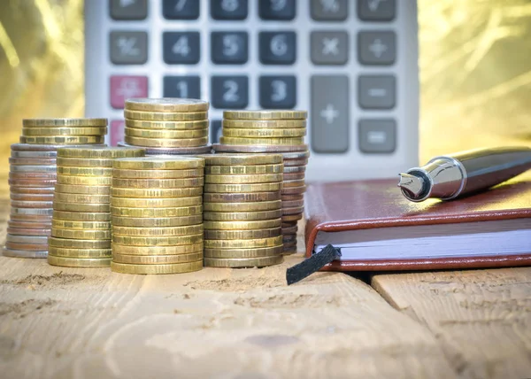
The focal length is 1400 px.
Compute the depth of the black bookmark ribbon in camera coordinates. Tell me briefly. Depth: 0.318 m.
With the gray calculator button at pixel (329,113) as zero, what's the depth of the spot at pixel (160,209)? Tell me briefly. -0.170 m.
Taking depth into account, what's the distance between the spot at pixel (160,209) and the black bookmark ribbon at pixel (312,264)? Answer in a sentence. My estimate is 0.039 m.
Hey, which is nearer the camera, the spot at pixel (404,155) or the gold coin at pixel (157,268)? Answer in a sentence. That's the gold coin at pixel (157,268).
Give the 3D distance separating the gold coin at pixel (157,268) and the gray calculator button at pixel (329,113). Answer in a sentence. That's roughly 0.184 m.
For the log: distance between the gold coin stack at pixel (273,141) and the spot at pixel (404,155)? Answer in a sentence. I'd say 0.136 m.
